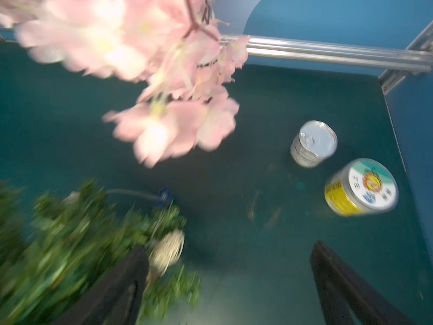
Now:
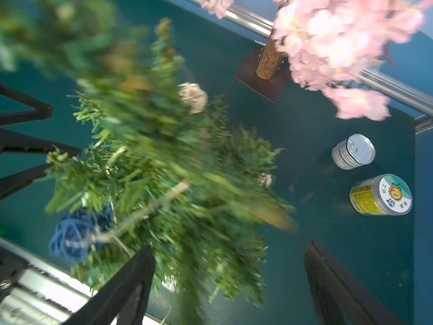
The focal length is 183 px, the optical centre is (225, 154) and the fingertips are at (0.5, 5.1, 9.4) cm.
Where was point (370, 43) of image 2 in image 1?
[129, 9]
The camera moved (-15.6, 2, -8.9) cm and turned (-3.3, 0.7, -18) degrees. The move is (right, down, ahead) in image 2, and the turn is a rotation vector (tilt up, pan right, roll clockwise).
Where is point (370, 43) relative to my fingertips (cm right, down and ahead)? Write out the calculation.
Match in image 1: (129, 9)
Lens distortion: small
Without the rotation = (129, 9) rotated by (3.3, -0.7, 18) degrees = (175, -35)
Shift in x = 175 - 370 = -195 px
Pixels from centre = 175 - 225 = -50 px
Depth = (focal length × move right - pixels from centre × move ahead) / shift = (183 × (-15.6) - (-50) × (-8.9)) / (-195) = (-2854.8 - 445) / (-195) = -3299.8 / (-195) = 16.9 cm
Right of the camera ≈ 13.5 cm
Down from the camera ≈ -9.6 cm
From the fingertips = (right, down, depth) - fingertips = (13.5, -9.6, 16.9) - (0.5, 5.1, 9.4) = (13.0, -14.7, 7.5) cm
Between the fingers? no
